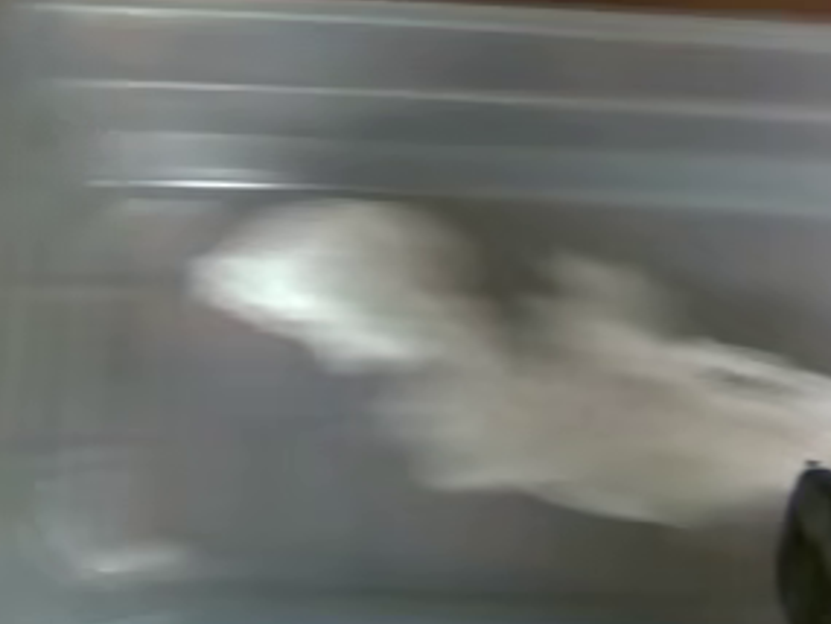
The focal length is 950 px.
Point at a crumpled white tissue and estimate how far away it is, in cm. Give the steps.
Position in the image: (549, 360)
Endpoints: (517, 491), (585, 256)
Size in the image = √((585 − 517)² + (491 − 256)²) = 245 px
Actual size ≈ 7.2 cm
Depth = focal length × actual size ÷ size in the image = 950 × 7.2 ÷ 245 = 27.9 cm
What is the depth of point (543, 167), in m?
0.285
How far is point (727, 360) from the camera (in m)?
0.276
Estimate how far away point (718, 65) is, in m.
0.204
